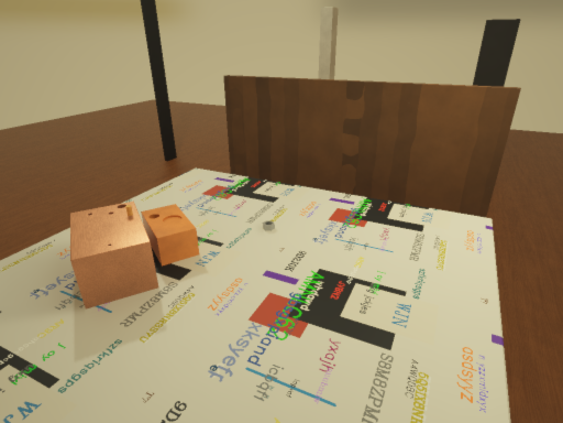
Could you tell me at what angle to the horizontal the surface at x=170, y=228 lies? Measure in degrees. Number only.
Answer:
3
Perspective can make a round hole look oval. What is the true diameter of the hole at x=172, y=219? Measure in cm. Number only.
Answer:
3.0
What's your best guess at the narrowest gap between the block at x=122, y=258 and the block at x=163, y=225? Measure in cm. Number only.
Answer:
0.9
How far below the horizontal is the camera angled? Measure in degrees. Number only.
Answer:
26
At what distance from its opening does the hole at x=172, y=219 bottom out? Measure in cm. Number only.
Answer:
0.3
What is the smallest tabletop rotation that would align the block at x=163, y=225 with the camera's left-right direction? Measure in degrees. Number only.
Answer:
58
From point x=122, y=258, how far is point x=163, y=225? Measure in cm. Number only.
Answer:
11.2
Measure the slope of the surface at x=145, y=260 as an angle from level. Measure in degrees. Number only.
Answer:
90
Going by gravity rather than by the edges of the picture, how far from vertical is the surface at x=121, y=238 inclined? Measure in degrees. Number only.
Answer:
90
